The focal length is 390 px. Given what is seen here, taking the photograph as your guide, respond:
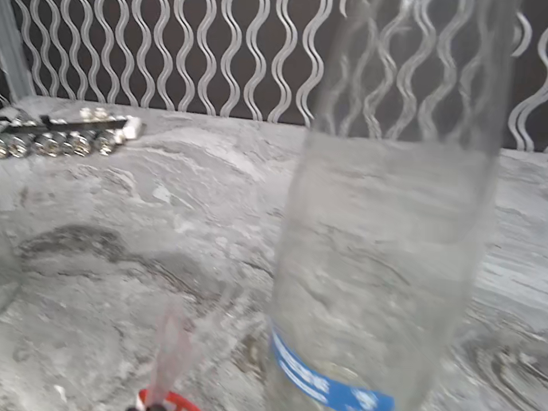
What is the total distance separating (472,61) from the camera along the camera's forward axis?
0.130 metres

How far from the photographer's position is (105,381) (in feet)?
0.842

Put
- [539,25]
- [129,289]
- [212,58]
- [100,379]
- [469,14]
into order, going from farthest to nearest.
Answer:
[212,58] → [539,25] → [129,289] → [100,379] → [469,14]

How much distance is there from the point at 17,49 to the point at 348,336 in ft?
2.852

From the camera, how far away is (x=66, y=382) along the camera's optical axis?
0.251 meters

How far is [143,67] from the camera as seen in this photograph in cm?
67.3

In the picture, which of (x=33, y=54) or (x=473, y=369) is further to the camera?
(x=33, y=54)

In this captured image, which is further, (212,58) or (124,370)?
(212,58)

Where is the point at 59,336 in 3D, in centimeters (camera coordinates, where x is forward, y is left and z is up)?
(27.8, 17.2, -10.1)

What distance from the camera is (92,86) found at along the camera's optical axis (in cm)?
72.0

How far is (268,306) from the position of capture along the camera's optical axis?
33.1 cm

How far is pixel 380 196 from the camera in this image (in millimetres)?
147

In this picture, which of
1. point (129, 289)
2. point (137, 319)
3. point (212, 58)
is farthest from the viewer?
point (212, 58)

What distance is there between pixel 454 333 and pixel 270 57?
0.432 meters

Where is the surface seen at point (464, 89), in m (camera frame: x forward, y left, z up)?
(0.132, -0.050, 0.031)

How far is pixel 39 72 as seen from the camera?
74.0 cm

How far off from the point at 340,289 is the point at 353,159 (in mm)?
49

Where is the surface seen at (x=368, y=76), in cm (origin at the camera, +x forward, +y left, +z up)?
(13.9, -2.7, 3.8)

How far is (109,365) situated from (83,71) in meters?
0.631

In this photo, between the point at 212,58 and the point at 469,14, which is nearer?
the point at 469,14

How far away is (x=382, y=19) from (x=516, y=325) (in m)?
0.285

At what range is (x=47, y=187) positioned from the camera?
0.446 meters

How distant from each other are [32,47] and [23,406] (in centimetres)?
74.2
